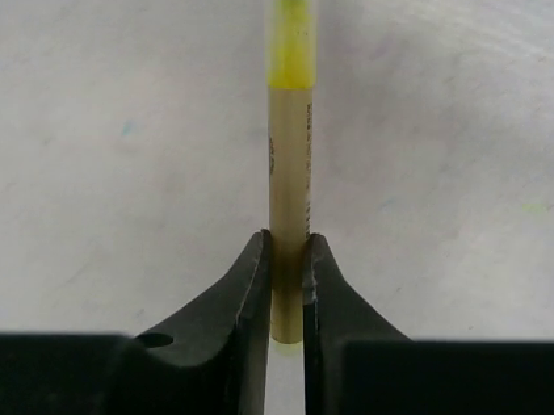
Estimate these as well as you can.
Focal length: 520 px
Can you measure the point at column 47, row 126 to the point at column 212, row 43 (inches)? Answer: approximately 3.2 inches
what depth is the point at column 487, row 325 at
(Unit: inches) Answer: approximately 8.3 inches
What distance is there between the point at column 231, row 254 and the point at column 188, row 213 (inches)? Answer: approximately 1.0 inches
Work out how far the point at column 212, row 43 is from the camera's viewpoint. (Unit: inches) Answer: approximately 7.8 inches
